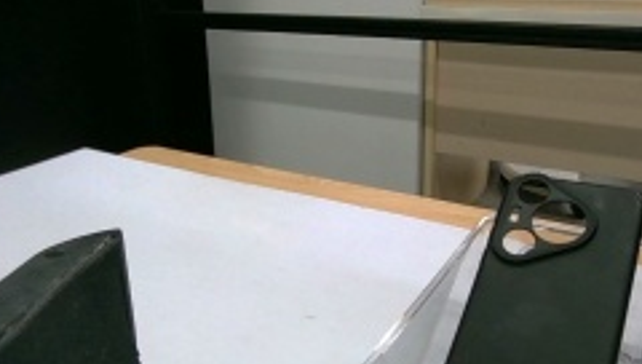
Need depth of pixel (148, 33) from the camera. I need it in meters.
Roughly 1.654 meters
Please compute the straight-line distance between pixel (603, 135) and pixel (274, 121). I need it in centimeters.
Roughly 98.3 centimeters
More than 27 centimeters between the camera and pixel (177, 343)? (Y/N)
Y
